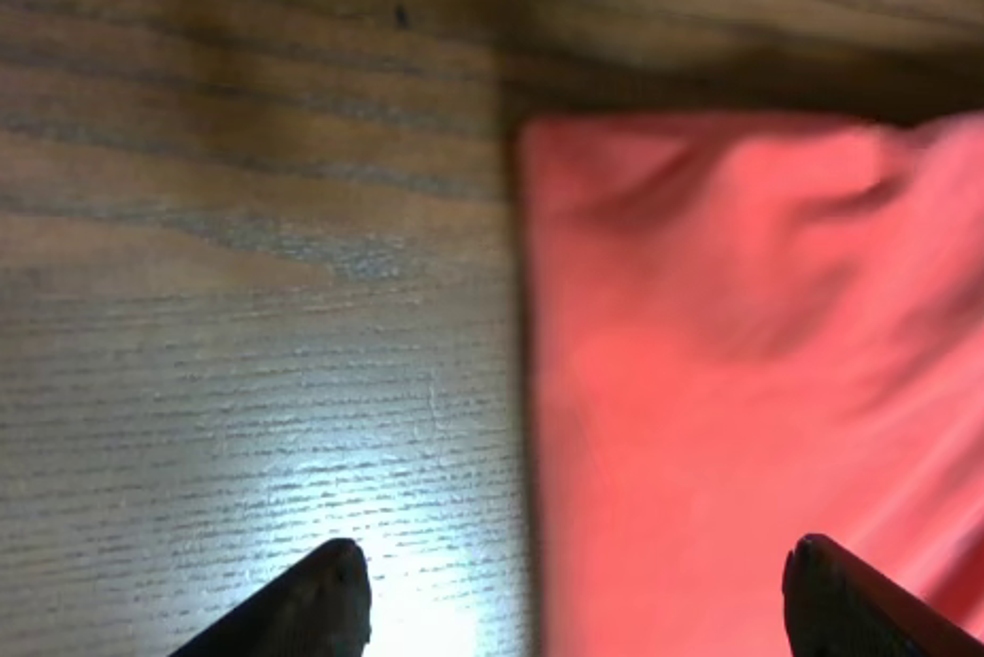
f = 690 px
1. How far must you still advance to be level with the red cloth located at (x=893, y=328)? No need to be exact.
0.13 m.
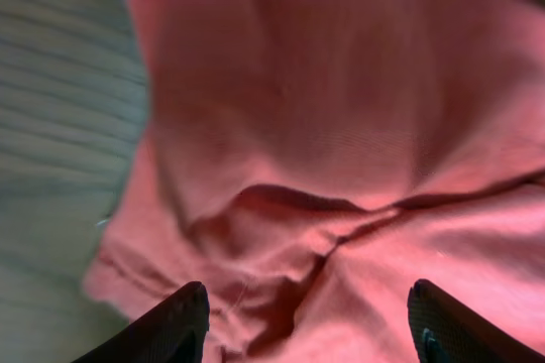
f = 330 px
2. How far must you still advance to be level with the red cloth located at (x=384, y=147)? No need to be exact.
0.04 m.
